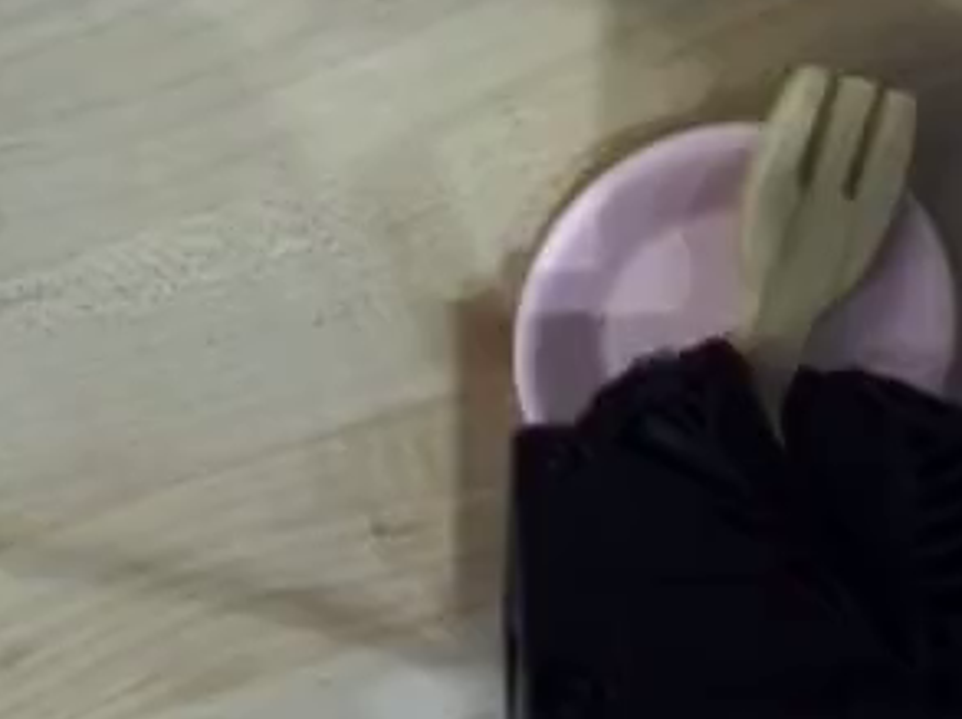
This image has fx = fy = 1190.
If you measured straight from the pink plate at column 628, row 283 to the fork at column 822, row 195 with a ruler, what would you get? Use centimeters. 3.7 centimeters
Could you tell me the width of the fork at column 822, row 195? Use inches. 0.9 inches
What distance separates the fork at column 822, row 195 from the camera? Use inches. 7.8 inches
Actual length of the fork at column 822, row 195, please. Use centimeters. 5.1 centimeters
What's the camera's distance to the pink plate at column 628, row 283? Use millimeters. 214 millimeters
